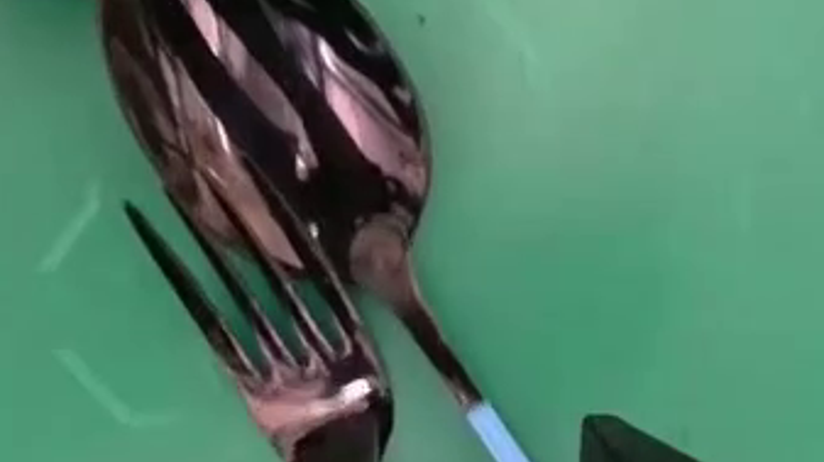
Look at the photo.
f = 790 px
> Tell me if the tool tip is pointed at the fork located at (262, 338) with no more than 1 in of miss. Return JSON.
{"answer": false}
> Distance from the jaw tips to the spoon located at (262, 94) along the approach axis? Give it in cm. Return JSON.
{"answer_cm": 2.8}
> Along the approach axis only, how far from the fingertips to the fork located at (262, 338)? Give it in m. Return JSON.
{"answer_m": 0.032}
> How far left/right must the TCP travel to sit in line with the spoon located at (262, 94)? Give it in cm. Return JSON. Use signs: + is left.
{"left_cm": 3.3}
